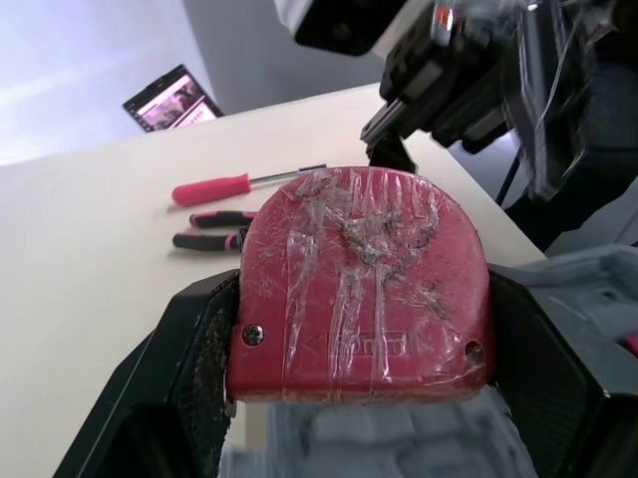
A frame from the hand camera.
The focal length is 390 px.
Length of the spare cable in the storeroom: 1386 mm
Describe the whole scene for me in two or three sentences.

A gripper with black fingers holds a scuffed red tape measure with clear tape over it, above a pale table and a grey tray. A red-handled screwdriver and a tool with black and pink handles lie on the table behind it. Part of a black robot arm is at the upper right, and a lit screen shows at the upper left.

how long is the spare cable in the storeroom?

The spare cable in the storeroom is 1386 mm long.

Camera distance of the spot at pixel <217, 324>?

7.9 centimeters

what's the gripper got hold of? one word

Tape-measure

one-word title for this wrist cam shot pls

Workbench

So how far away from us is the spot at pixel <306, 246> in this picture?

9.1 centimeters

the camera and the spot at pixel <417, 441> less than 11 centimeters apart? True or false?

False

